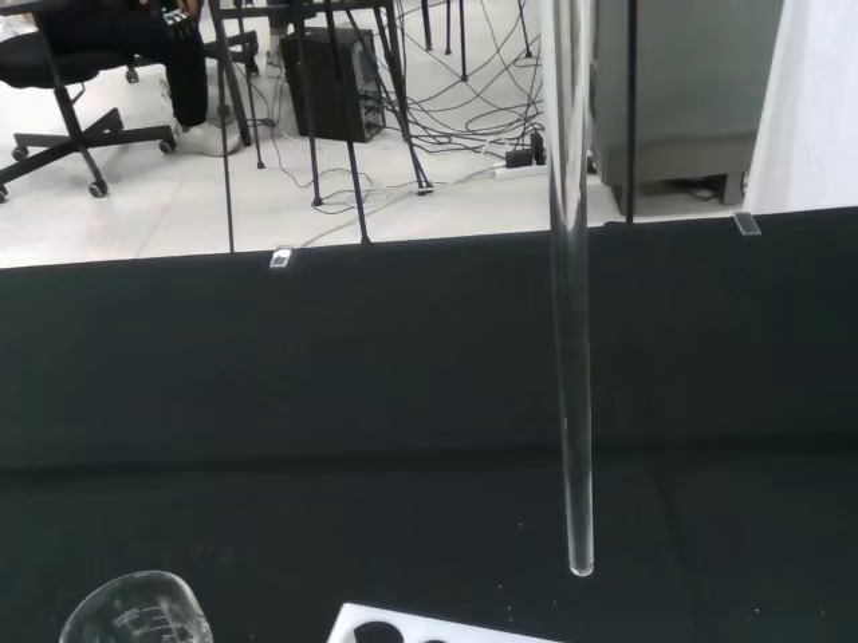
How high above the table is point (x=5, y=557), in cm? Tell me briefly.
Its height is 0.0 cm.
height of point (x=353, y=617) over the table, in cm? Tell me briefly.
Its height is 8.7 cm.
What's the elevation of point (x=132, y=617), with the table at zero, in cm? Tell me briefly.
Its height is 7.0 cm.
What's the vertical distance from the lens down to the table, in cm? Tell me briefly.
The camera is at 44.2 cm.
